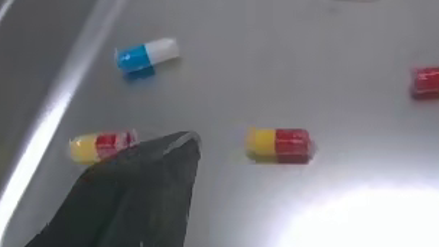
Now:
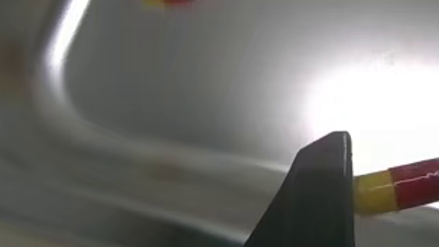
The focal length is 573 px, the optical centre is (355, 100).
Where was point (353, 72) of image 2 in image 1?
[286, 223]
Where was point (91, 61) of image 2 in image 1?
[31, 231]
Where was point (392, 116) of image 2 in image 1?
out of view
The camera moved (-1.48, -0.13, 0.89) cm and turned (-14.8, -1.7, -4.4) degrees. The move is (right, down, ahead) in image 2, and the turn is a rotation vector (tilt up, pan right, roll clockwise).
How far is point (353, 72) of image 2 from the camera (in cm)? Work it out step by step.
Match in image 1: (286, 223)
Lens distortion: small
Without the rotation = (286, 223) rotated by (14.8, 1.7, 4.4) degrees = (301, 68)
Shift in x = 301 - 353 = -52 px
Pixels from centre = 301 - 355 = -54 px
Depth = (focal length * move right - pixels from centre * move ahead) / shift = (573 * (-1.48) - (-54) * 0.89) / (-52) = (-848.04 - (-48.06)) / (-52) = -799.98 / (-52) = 15.4 cm
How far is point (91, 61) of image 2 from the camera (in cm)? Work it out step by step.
Match in image 1: (31, 231)
Lens distortion: too large to triangulate
Depth ≈ 15.9 cm
